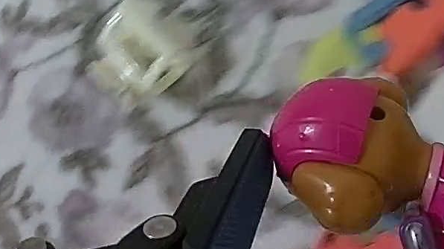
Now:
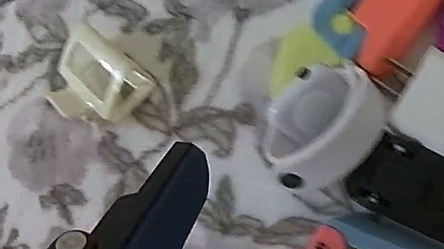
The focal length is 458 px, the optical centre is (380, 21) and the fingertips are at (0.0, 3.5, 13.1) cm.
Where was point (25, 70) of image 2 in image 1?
[53, 36]
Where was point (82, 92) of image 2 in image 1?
[122, 66]
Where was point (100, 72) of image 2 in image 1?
[138, 50]
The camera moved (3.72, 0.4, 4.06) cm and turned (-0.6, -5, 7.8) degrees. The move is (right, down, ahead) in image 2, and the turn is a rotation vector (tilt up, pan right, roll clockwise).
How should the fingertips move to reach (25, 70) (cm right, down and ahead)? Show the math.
Match in image 1: (53, 36)
Lens distortion: too large to triangulate
Depth by eye ≈ 23.8 cm
Right of the camera ≈ -23.8 cm
Down from the camera ≈ 3.2 cm
Offset = (right, down, depth) - fingertips = (-23.8, 3.2, 23.8) - (0.0, 3.5, 13.1) = (-23.8, -0.3, 10.7) cm
Between the fingers? no
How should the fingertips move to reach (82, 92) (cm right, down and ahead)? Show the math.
Match in image 1: (122, 66)
Lens distortion: too large to triangulate
Depth by eye ≈ 21.0 cm
Right of the camera ≈ -16.3 cm
Down from the camera ≈ 3.9 cm
Offset = (right, down, depth) - fingertips = (-16.3, 3.9, 21.0) - (0.0, 3.5, 13.1) = (-16.3, 0.4, 7.9) cm
Between the fingers? no
